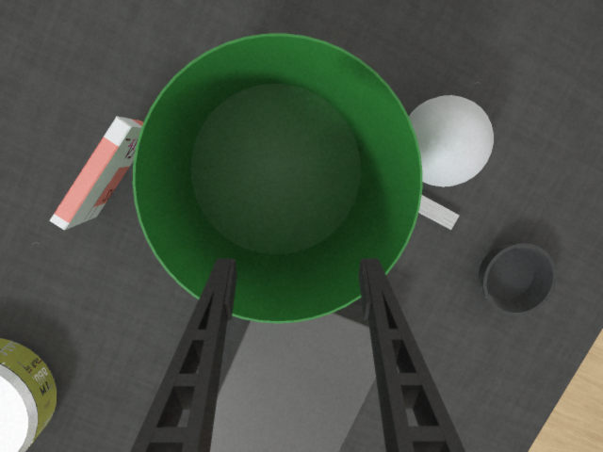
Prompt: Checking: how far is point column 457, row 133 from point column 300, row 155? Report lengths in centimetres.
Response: 10.2 centimeters.

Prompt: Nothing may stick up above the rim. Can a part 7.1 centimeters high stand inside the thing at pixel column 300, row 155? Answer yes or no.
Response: Yes.

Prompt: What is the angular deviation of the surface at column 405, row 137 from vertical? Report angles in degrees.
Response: 0 degrees.

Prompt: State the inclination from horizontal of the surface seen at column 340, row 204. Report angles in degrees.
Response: 0 degrees.

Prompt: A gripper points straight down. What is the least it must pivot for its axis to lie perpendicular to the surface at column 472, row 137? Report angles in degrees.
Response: 11 degrees.

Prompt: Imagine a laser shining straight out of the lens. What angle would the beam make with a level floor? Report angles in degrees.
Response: 79 degrees.

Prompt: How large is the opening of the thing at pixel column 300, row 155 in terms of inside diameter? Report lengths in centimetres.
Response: 12.4 centimeters.

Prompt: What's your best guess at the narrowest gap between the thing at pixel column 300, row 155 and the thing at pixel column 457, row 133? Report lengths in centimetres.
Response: 1.9 centimeters.

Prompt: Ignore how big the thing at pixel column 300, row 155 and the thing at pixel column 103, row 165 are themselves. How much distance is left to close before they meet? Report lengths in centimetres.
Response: 2.4 centimeters.

